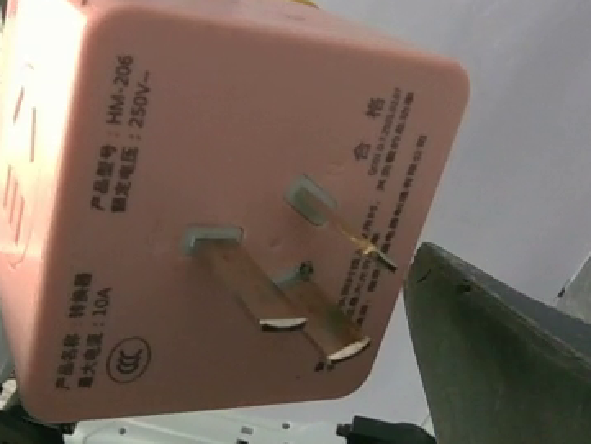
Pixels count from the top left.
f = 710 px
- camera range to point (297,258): 10.3 centimetres
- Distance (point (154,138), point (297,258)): 2.9 centimetres
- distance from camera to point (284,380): 11.4 centimetres
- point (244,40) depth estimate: 8.5 centimetres
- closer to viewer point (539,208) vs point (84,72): point (84,72)
